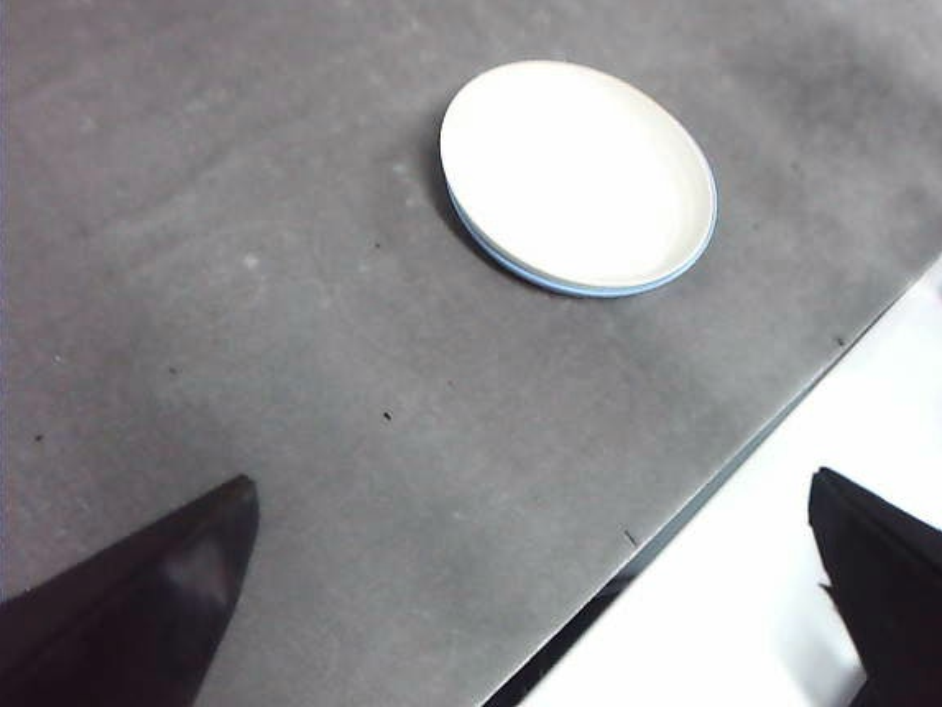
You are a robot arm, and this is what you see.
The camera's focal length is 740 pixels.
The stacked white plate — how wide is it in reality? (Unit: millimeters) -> 198 millimetres
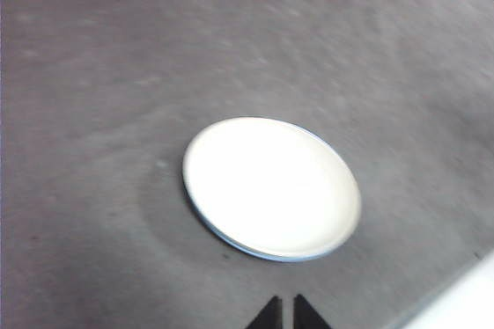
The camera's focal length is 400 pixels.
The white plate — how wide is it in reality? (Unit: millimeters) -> 216 millimetres
